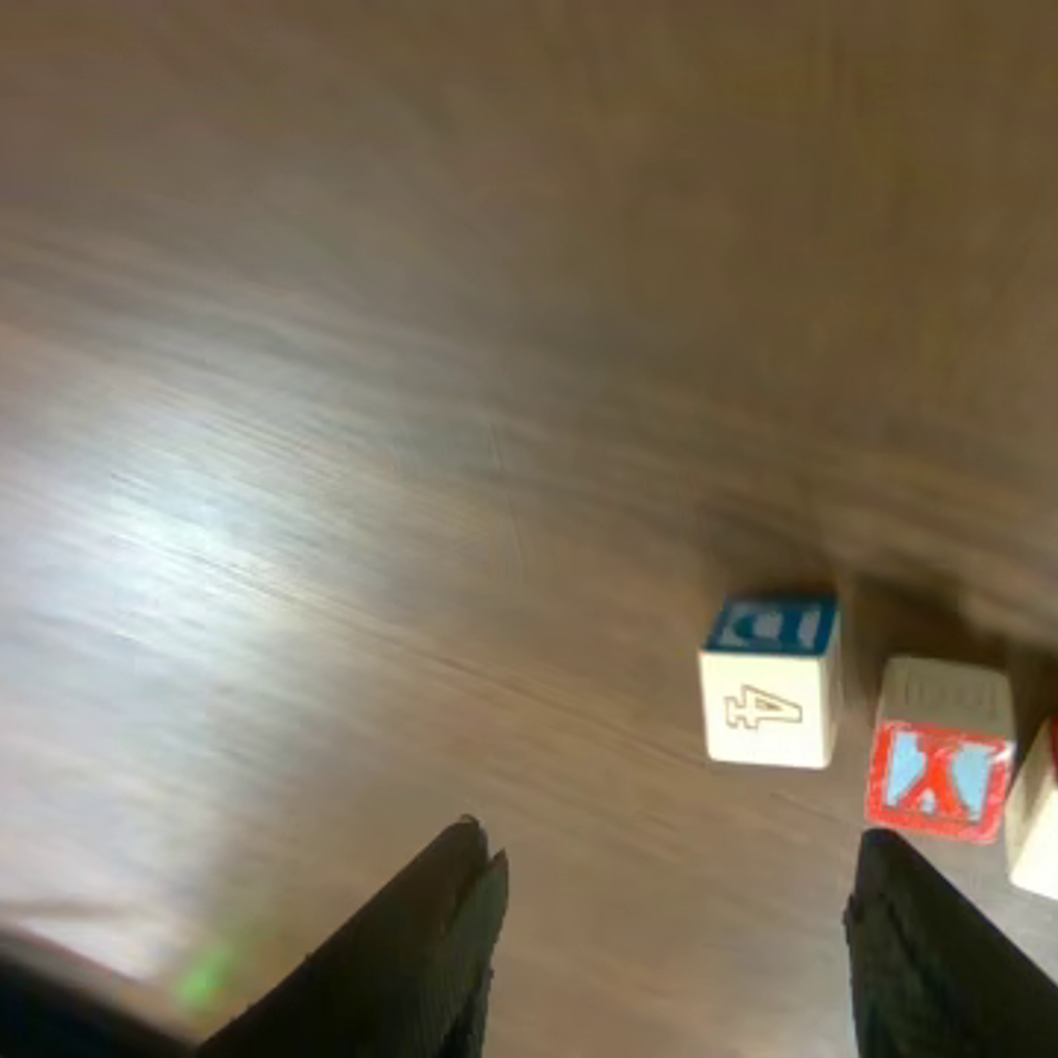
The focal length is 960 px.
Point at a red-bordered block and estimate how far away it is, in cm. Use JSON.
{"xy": [941, 768], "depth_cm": 21.6}
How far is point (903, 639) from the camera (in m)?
0.240
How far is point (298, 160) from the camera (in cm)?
23.4
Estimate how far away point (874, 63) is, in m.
0.193
